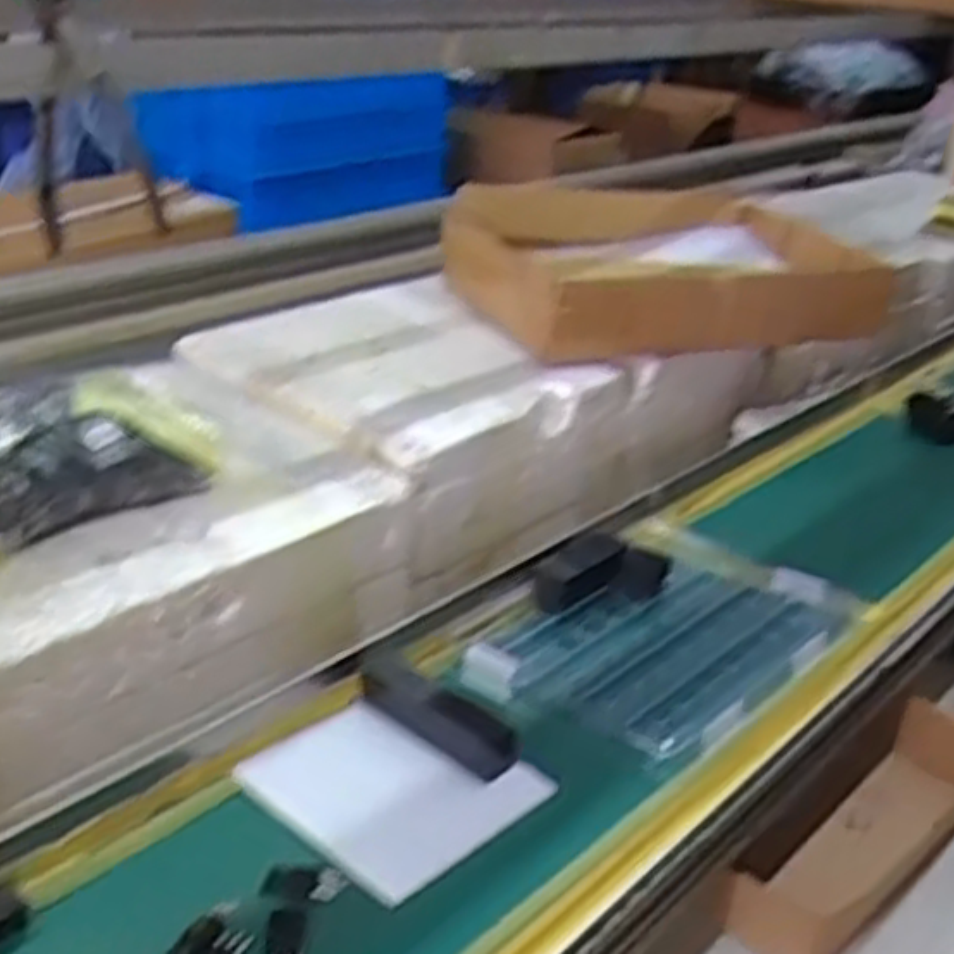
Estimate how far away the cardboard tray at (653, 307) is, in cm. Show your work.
Edges: (443, 273), (894, 273)
Actual size ≈ 43.9 cm
Size in the image = 894 − 443 = 451 px
Focal length ≈ 1170 px
Distance from the camera = focal length × actual size / size in the image = 1170 × 43.9 / 451 = 113.9 cm
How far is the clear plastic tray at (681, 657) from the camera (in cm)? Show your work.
Edges: (458, 681), (855, 612)
Actual size ≈ 24.5 cm
Size in the image = √((855 − 458)² + (681 − 612)²) = 403 px
Distance from the camera = focal length × actual size / size in the image = 1170 × 24.5 / 403 = 71.1 cm
